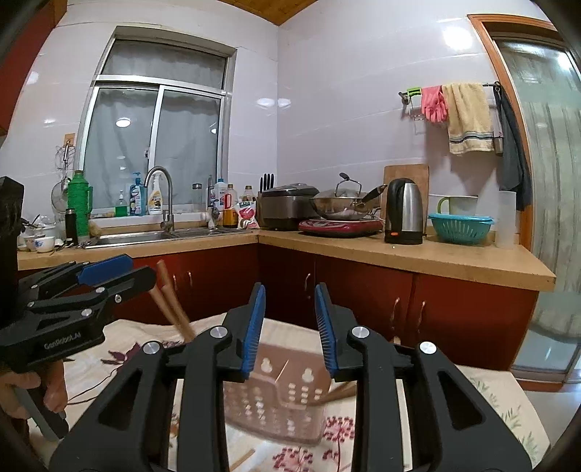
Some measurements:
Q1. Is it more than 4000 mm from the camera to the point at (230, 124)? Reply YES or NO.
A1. NO.

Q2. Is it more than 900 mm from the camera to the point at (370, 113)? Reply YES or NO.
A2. YES.

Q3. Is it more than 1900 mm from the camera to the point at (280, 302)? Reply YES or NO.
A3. NO.

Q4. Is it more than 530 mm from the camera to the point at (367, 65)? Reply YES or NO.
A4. YES.

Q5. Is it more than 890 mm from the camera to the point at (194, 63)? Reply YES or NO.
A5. YES.

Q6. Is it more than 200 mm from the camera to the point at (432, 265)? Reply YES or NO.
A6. YES.

